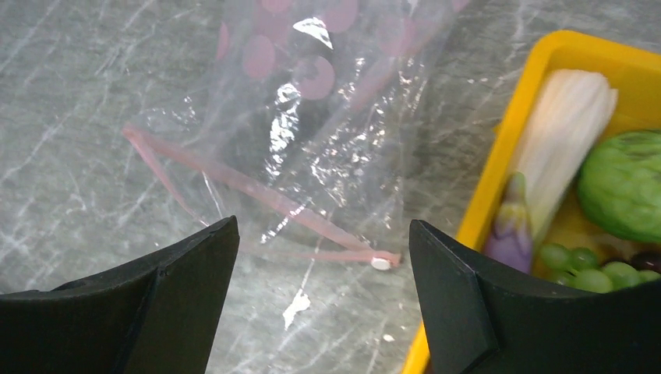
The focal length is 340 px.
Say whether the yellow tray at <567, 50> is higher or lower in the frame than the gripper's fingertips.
In the frame, the yellow tray at <567, 50> appears higher than the gripper's fingertips.
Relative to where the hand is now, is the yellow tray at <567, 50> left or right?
It's right for the yellow tray at <567, 50>.
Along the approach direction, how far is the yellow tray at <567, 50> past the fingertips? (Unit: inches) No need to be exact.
Still 5 in.
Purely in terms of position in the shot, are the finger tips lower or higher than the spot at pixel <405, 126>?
In the shot, the finger tips appear lower than the spot at pixel <405, 126>.
